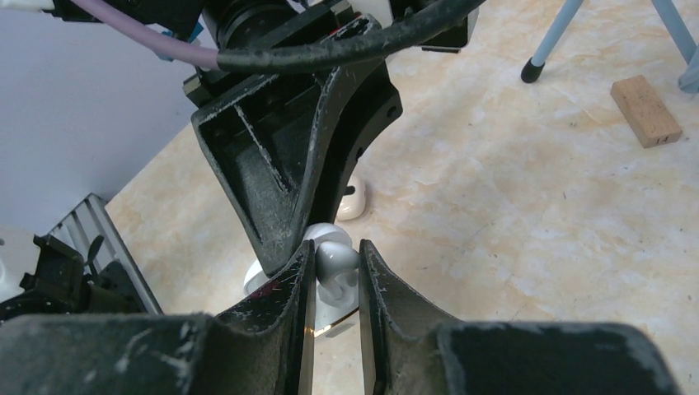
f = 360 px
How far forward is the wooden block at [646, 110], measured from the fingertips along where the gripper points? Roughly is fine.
approx. 19 cm
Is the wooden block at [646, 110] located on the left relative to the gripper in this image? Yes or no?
no
